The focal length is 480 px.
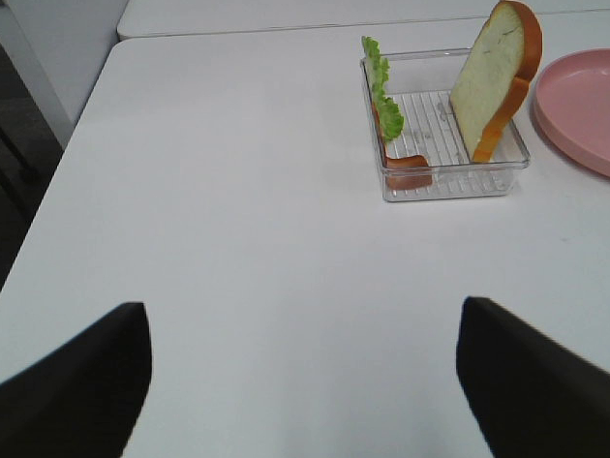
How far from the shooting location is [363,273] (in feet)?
1.385

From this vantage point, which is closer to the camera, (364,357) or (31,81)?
(364,357)

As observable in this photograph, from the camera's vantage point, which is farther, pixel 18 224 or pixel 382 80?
pixel 18 224

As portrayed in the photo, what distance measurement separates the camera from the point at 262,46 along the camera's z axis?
2.153 feet

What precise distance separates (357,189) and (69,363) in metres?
0.414

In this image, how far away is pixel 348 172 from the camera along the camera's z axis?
0.500m

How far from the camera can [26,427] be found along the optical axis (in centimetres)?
7.0

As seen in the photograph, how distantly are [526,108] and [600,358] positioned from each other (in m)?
0.299

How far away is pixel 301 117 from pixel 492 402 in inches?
19.11

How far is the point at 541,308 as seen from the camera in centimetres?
39.4

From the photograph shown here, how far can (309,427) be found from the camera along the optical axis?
1.134 ft

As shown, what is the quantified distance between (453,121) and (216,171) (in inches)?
10.74

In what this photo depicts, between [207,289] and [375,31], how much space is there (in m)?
0.453

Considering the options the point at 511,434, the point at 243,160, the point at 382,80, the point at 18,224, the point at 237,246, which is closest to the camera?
the point at 511,434

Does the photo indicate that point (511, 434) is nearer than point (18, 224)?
Yes

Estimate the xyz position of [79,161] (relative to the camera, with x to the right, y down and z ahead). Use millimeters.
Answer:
(-249, -75, 529)

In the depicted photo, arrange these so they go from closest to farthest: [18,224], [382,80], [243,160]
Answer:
[382,80], [243,160], [18,224]

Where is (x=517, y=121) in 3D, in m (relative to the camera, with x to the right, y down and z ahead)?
(0.239, -0.121, 0.537)

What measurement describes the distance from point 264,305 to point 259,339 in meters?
0.030

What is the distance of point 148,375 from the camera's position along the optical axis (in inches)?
4.78

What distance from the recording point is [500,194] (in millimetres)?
468

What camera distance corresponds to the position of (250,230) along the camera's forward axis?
0.457m

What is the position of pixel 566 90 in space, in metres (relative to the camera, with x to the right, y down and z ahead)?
(0.302, -0.160, 0.552)
